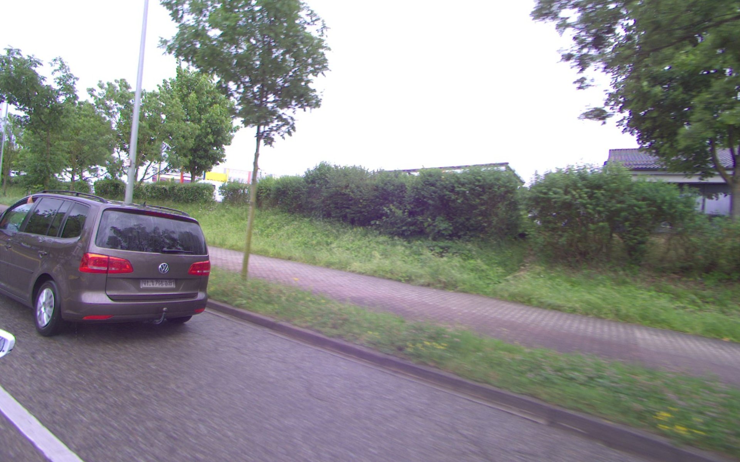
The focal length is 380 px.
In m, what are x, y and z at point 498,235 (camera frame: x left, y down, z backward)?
(-4.82, -0.21, -14.46)

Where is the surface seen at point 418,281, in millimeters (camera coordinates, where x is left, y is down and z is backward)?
(-1454, 1193, -11816)

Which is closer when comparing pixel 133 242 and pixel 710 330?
pixel 133 242

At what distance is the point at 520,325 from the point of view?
7578 mm

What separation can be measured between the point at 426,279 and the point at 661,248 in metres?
8.45

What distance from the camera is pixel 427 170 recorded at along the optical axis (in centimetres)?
1610

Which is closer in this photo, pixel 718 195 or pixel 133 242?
pixel 133 242

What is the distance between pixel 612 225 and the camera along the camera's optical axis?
1209cm

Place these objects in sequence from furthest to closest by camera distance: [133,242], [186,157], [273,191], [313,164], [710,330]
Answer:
[186,157], [273,191], [313,164], [710,330], [133,242]

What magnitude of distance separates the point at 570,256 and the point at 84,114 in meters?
33.9

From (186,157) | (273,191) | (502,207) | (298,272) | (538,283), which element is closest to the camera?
(538,283)

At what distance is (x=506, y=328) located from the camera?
7190 millimetres

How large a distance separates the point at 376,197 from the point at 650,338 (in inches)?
452

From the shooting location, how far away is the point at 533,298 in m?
10.3

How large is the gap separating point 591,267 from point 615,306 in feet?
11.0

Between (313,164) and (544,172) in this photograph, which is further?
(313,164)

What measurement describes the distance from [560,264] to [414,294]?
254 inches

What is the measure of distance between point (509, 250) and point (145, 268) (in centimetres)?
1266

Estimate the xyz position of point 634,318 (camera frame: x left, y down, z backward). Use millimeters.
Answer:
(-6294, 1786, -9104)

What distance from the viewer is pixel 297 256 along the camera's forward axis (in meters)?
14.8

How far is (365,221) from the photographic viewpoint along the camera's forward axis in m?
18.0

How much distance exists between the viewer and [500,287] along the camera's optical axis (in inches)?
422

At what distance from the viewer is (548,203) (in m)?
12.7
